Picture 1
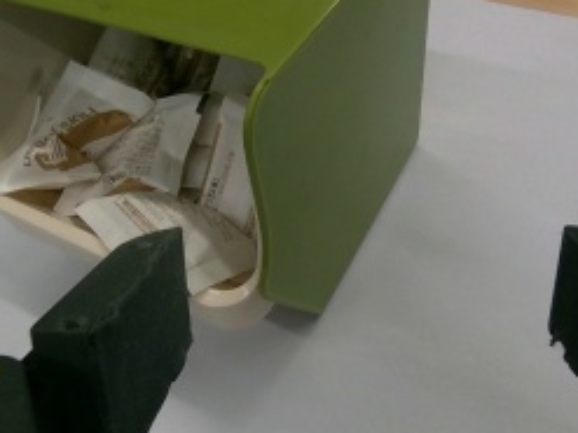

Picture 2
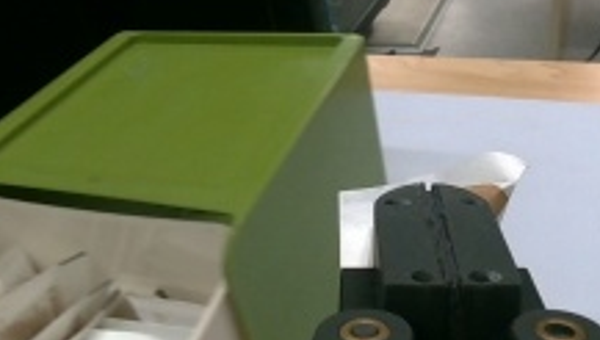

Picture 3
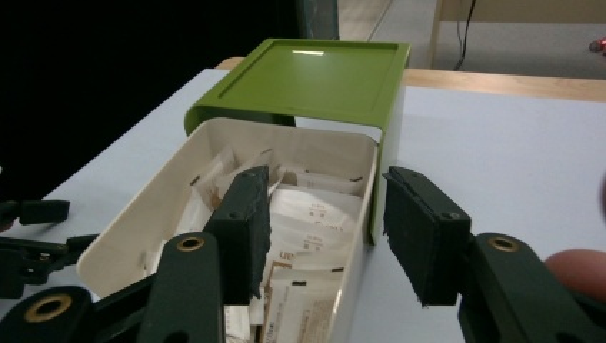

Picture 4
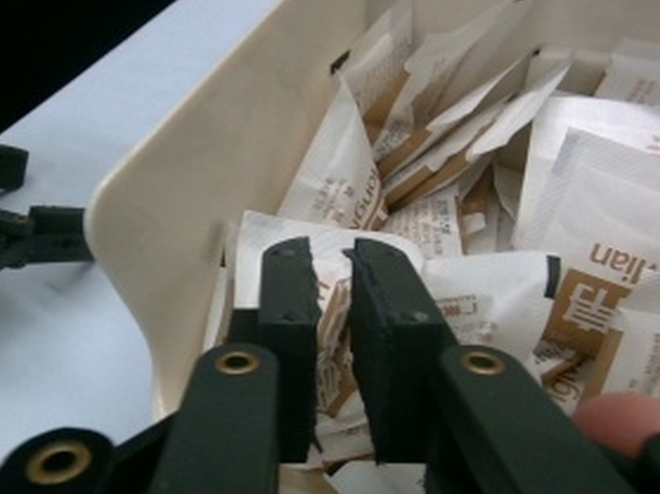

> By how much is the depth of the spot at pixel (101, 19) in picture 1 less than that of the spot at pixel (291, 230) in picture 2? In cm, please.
6.8 cm
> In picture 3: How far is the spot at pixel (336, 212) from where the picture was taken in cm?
about 21.5 cm
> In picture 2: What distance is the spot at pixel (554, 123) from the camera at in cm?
about 39.5 cm
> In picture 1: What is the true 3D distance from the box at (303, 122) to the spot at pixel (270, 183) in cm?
about 2.1 cm
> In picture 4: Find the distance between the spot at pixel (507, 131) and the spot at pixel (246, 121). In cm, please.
about 6.6 cm
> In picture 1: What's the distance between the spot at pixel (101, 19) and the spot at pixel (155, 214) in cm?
about 6.1 cm
